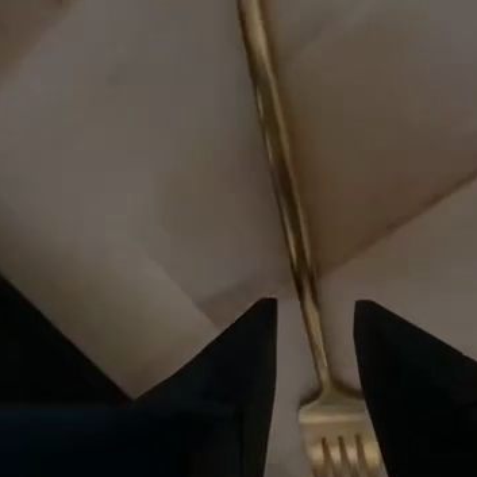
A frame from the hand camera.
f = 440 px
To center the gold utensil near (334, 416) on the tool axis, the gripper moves 1 cm to the right and 4 cm down.
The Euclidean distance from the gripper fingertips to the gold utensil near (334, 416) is 4 cm.
